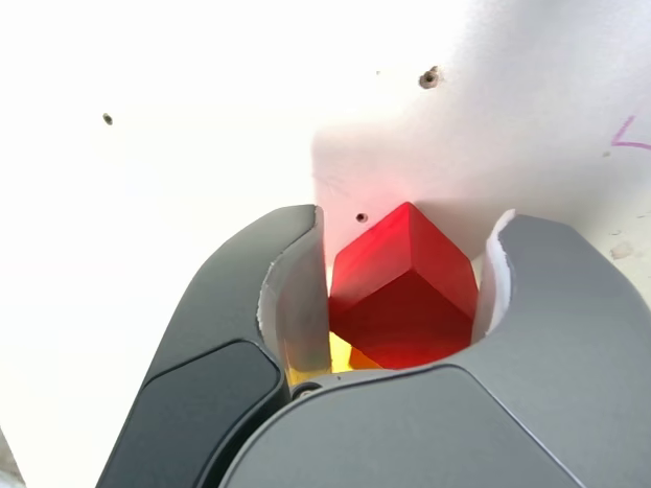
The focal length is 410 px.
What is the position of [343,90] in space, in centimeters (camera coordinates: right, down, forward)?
(0.6, -5.1, 13.5)

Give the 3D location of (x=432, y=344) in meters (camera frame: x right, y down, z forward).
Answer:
(0.035, 0.033, 0.134)

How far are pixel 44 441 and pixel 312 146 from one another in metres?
0.41

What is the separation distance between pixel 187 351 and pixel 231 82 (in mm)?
101

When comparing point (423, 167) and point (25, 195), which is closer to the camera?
point (423, 167)

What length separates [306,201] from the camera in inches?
6.44

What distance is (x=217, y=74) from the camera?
0.14 meters

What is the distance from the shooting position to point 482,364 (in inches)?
2.43

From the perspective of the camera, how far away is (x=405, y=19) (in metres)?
0.12

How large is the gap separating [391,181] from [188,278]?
11.5 centimetres

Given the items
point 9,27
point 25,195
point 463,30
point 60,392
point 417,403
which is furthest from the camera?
point 60,392

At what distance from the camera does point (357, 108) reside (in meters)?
0.14

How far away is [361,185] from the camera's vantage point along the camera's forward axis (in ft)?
0.51

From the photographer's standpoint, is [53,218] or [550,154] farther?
[53,218]

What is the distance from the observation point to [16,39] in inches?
5.72

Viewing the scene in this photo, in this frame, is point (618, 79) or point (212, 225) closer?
point (618, 79)

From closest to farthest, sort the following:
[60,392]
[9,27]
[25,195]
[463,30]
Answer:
[463,30] < [9,27] < [25,195] < [60,392]

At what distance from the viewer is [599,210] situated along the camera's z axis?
14.3cm

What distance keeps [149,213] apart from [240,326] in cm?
12.8

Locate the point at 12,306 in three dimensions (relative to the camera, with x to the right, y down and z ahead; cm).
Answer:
(-19.7, 3.9, 25.2)

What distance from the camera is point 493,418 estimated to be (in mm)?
54

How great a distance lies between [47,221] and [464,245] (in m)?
0.20

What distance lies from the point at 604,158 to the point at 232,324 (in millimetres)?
129
